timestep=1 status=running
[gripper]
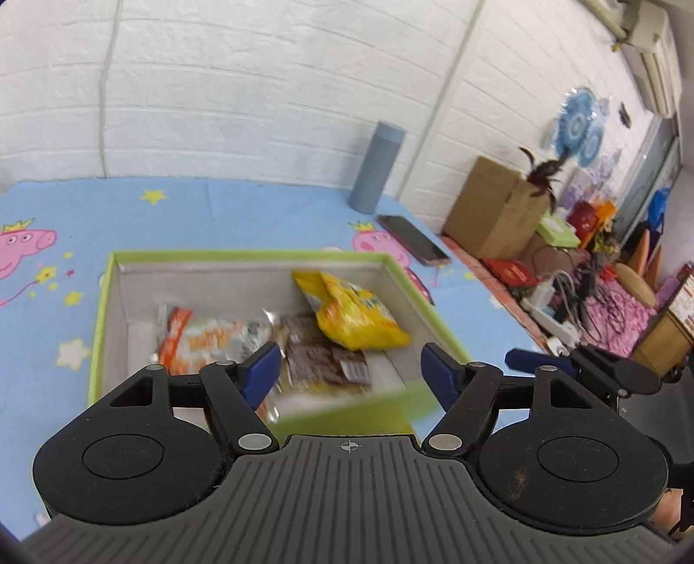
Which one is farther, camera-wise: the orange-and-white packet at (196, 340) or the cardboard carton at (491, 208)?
The more distant is the cardboard carton.

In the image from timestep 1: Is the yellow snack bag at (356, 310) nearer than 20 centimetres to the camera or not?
No

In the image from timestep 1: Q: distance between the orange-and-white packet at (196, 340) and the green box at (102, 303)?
Looks like 8 centimetres.

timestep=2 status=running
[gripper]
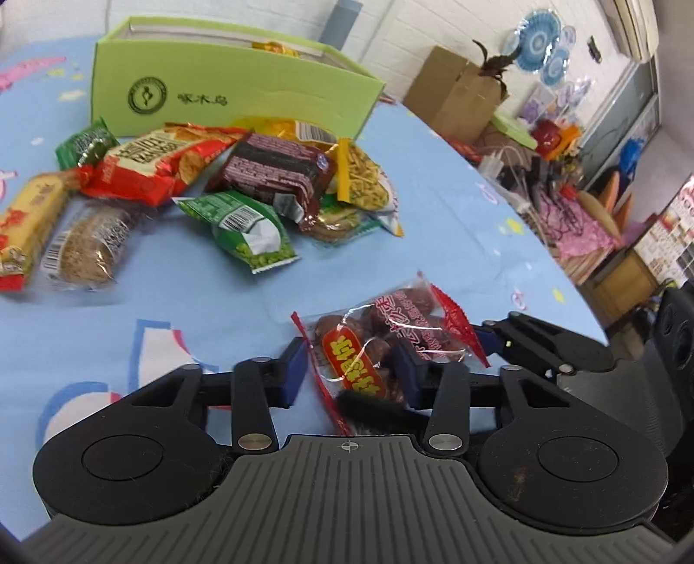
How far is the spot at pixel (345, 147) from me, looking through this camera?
Roughly 25 centimetres from the viewpoint.

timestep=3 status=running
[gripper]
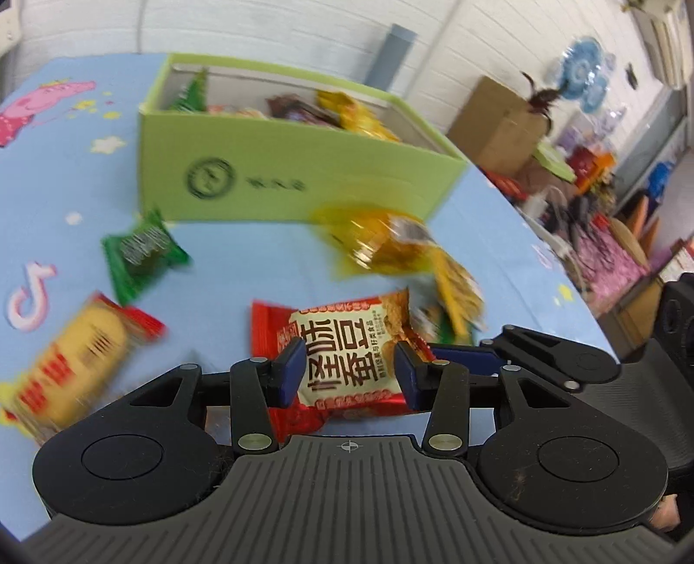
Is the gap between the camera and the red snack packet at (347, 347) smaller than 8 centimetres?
No

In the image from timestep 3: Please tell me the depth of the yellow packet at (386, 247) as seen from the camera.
That's 25 centimetres.

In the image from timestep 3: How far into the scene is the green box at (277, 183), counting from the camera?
I'd estimate 23 centimetres.

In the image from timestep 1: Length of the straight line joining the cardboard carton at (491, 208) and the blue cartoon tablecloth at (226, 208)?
Around 66 centimetres, point to point.

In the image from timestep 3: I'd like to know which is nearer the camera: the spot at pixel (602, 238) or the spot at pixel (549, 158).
The spot at pixel (549, 158).

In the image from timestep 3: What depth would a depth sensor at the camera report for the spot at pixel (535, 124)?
Its depth is about 78 centimetres.

